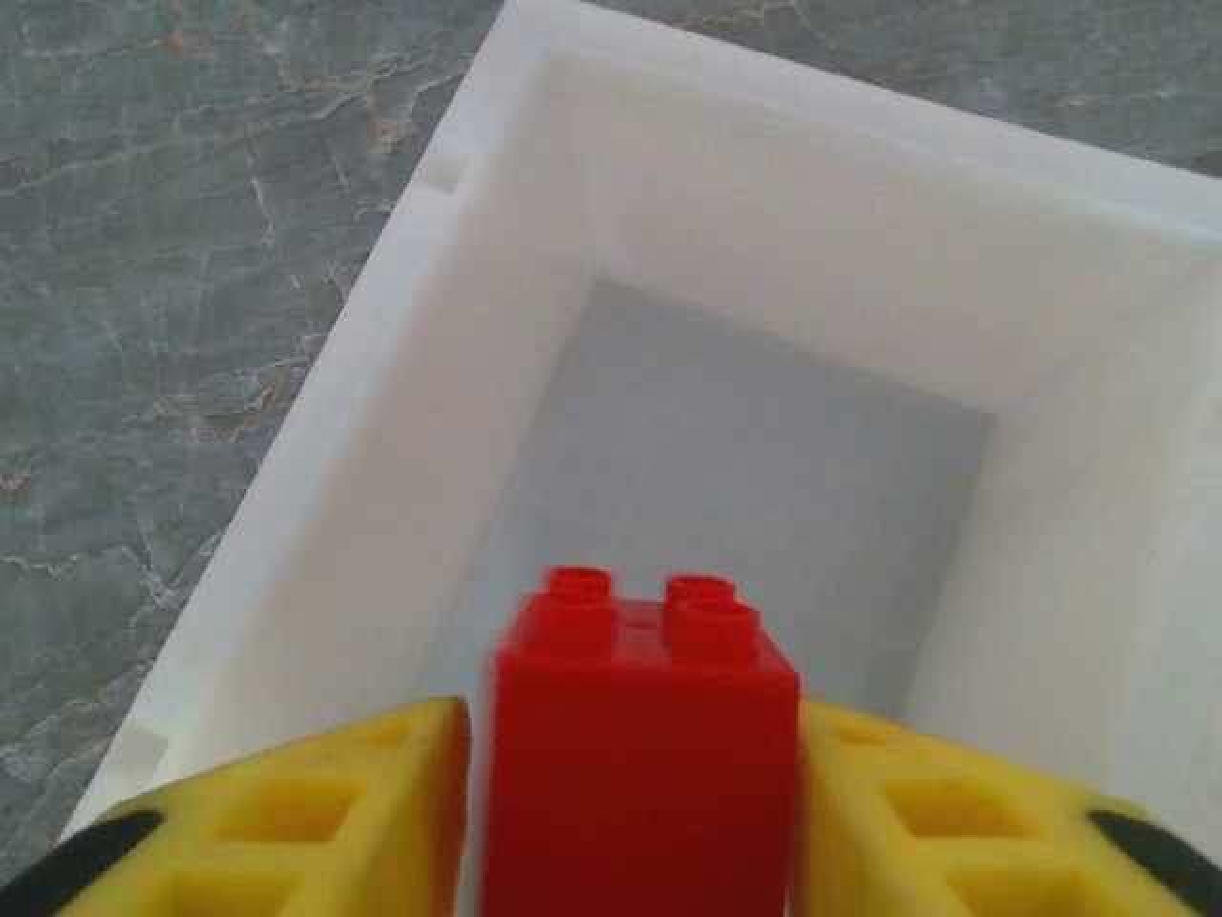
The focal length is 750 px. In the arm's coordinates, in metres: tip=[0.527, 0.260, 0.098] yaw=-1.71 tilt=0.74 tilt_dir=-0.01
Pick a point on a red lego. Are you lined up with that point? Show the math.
Red lego: pixel (640, 755)
Spot straight below the gripper: (621, 733)
Offset right in the picture: about 0.004 m
Offset up in the picture: about 0.000 m
Picture right, in the arm's axes = (cos(yaw), sin(yaw)) = (cos(-1.71), sin(-1.71)) = (-0.139, -0.990)
Picture up, in the arm's axes = (-sin(yaw), cos(yaw)) = (0.990, -0.139)
Move = offset right * picture right + offset up * picture up = 0.004 * (-0.139, -0.990) + 0.000 * (0.990, -0.139) = (-0.001, -0.004) m
Goal = tip + move = (0.527, 0.260) + (-0.001, -0.004) = (0.526, 0.256) m
Distance to move = sqrt((-0.001)^2 + (-0.004)^2) = 0.004 m
Lined up (within 0.02 m)? 0.004 < 0.02, so yes
